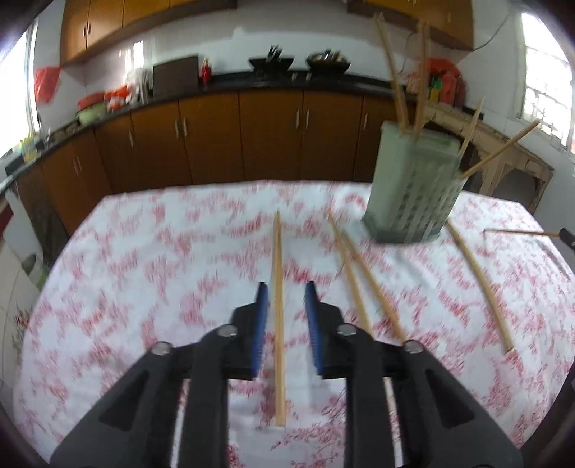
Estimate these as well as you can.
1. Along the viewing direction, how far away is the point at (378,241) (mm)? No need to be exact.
~278 millimetres
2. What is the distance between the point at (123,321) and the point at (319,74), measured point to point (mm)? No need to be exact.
~1675 millimetres
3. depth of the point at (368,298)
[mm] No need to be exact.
~214 millimetres
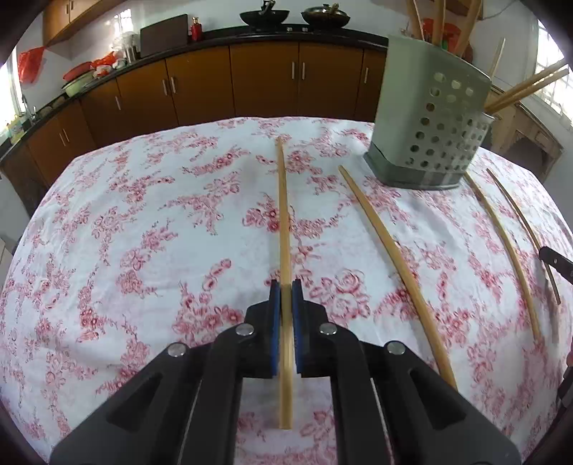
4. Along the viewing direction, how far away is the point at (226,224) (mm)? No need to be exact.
~163 millimetres
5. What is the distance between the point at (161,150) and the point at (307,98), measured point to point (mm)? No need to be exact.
~1185 millimetres
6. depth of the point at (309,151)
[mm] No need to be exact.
~229 millimetres
